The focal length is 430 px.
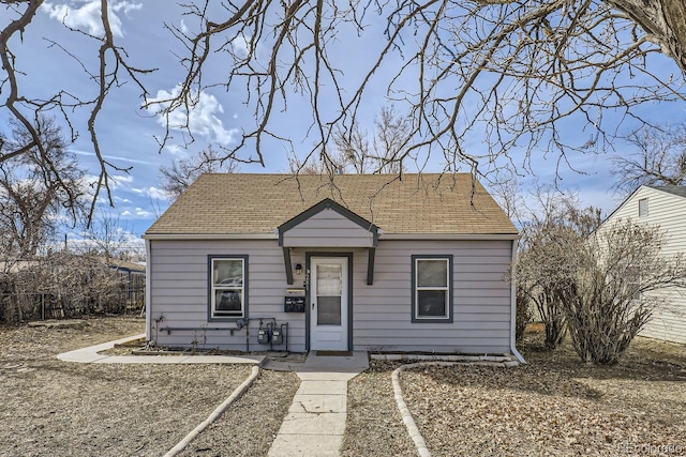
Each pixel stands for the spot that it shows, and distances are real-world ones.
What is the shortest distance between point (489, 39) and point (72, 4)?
11.1 feet

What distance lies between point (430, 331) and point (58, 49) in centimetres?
815

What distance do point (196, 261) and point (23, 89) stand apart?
21.9ft

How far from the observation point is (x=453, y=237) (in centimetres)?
919

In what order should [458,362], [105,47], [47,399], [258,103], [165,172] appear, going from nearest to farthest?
[105,47]
[258,103]
[47,399]
[458,362]
[165,172]

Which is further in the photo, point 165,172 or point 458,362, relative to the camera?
point 165,172

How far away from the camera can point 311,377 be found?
728cm

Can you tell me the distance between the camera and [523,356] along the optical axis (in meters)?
9.52

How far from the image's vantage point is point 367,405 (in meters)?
5.88

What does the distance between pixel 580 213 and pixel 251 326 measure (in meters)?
11.3

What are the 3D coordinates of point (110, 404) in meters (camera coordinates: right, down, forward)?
(-3.10, 2.35, 5.79)

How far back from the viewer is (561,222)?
38.7ft

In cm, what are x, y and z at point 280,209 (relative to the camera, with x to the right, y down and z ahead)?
(-153, -47, 1057)

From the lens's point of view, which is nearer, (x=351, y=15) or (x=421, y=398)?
(x=351, y=15)

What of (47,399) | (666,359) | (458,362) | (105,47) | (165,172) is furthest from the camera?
(165,172)

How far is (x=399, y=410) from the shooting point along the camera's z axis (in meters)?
5.59

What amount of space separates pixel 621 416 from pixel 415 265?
461 cm

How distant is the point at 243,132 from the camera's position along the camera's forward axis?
3402 millimetres

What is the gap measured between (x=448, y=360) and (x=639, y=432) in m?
3.95

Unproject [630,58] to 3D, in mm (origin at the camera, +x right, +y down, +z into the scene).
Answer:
(2493, -1476, 3760)

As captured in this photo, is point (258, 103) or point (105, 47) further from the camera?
point (258, 103)

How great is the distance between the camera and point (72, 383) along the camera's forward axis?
269 inches

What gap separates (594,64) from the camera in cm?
359
